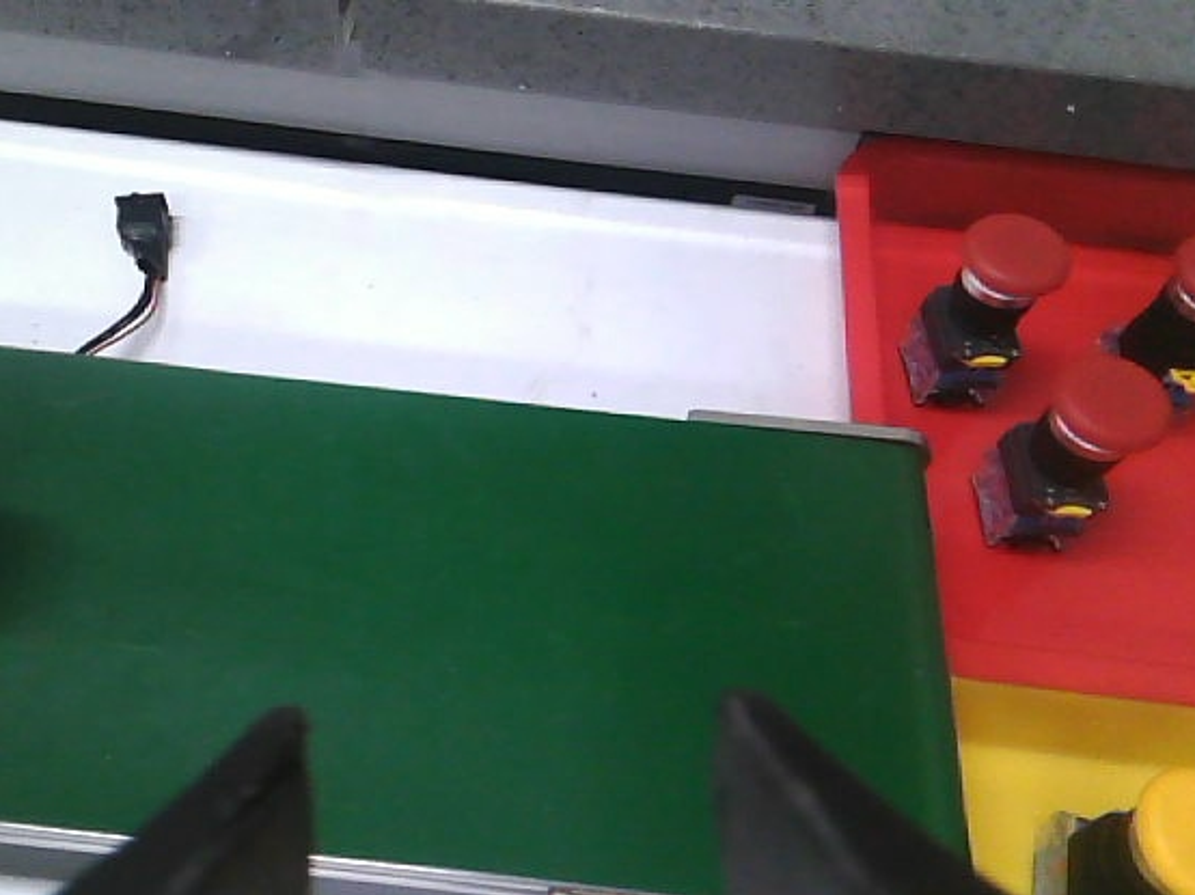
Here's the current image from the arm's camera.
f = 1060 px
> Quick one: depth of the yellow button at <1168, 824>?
About 0.277 m
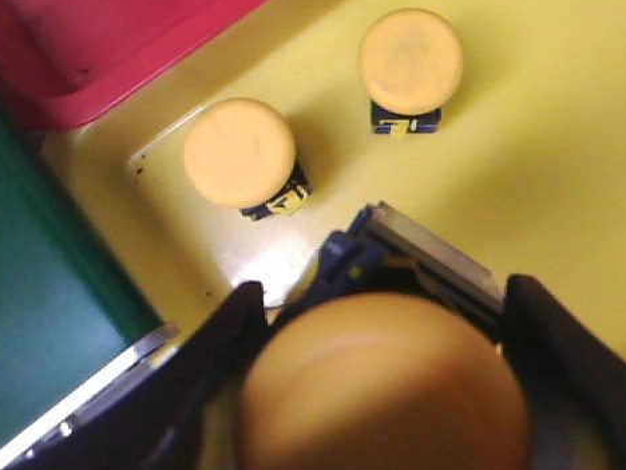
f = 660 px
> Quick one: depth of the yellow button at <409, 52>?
About 0.233 m
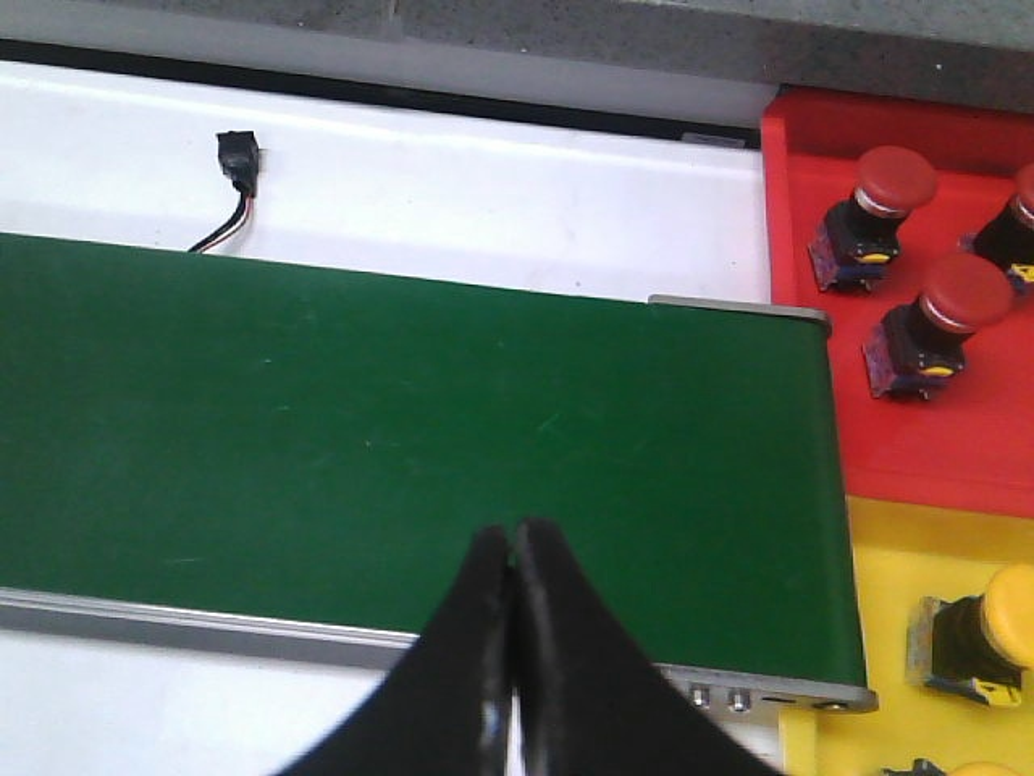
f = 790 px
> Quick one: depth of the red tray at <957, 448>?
About 0.386 m
